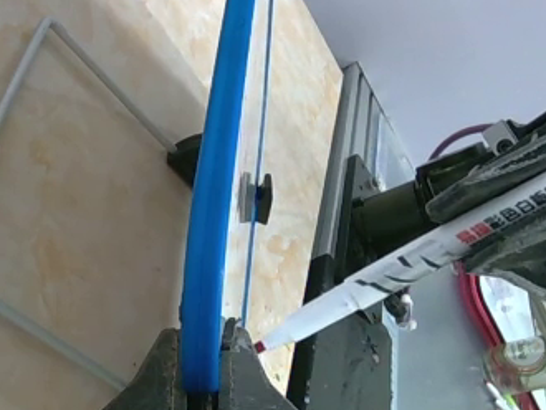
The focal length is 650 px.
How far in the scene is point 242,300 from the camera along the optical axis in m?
0.383

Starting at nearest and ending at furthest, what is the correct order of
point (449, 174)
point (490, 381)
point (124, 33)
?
point (124, 33)
point (449, 174)
point (490, 381)

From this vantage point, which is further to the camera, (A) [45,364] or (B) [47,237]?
(B) [47,237]

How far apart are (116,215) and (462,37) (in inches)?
24.67

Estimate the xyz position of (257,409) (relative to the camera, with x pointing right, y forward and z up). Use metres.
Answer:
(-0.002, 0.093, -0.030)

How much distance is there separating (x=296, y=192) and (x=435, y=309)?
0.325 metres

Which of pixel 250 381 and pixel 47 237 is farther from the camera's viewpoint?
pixel 47 237

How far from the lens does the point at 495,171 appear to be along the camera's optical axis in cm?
18.4

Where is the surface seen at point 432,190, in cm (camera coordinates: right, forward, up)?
(13.1, 55.9, 1.0)

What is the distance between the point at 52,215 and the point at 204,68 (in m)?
0.218

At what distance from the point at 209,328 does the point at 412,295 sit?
63.6 cm

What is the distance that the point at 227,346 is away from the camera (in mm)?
125

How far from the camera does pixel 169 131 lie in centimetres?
38.0

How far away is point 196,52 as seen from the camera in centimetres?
44.9

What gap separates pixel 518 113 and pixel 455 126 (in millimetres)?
77

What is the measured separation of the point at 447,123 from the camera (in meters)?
0.895

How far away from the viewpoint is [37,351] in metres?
0.231

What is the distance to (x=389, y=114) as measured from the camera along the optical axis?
0.896 metres

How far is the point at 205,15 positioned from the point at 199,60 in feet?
0.177

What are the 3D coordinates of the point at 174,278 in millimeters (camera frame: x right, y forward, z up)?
(-51, 328, -38)

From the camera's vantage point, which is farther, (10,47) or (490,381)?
(490,381)

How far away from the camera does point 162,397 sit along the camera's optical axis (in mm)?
96

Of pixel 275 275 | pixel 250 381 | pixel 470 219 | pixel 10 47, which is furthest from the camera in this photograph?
pixel 275 275
